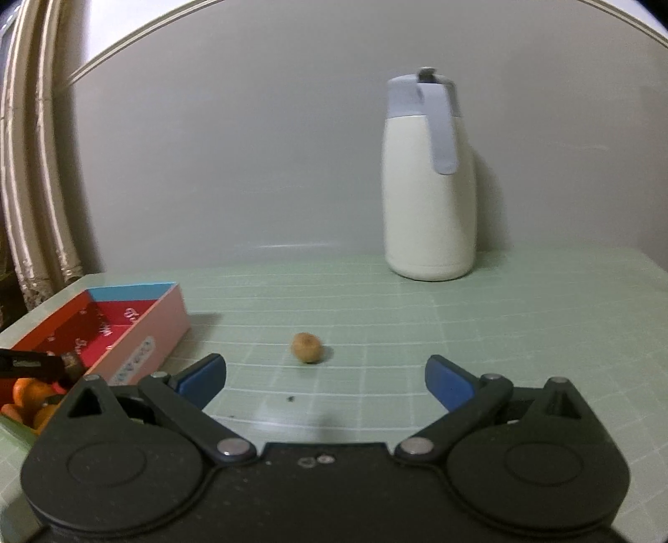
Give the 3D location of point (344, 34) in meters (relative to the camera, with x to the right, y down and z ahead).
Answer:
(0.030, -0.407, 0.387)

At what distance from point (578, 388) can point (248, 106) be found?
1.935ft

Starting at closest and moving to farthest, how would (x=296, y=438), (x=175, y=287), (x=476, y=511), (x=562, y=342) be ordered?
(x=476, y=511) < (x=296, y=438) < (x=562, y=342) < (x=175, y=287)

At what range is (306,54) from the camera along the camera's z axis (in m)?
0.411

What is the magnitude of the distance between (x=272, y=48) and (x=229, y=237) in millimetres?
359

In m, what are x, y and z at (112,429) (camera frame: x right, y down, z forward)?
(-0.049, 0.033, 0.053)

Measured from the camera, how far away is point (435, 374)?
11.8cm

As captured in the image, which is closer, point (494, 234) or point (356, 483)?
point (356, 483)

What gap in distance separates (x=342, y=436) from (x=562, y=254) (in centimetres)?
48.2

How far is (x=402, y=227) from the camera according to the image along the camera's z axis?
380 millimetres

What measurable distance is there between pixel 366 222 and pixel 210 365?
0.431 metres

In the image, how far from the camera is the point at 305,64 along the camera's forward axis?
420 mm

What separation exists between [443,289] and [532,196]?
0.267 meters

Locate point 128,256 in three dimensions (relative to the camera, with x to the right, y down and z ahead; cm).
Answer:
(-47.3, -6.4, 63.6)

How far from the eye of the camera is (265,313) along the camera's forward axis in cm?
36.4

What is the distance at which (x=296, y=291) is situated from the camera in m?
0.412

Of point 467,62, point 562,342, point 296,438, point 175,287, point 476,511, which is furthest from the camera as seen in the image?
point 467,62

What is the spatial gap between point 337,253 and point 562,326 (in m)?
0.374

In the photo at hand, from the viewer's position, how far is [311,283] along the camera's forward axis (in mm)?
431

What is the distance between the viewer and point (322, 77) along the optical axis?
425 mm

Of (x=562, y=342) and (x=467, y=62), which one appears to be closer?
(x=562, y=342)

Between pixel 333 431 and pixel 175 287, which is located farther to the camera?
pixel 175 287

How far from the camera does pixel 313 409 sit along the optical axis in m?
0.215
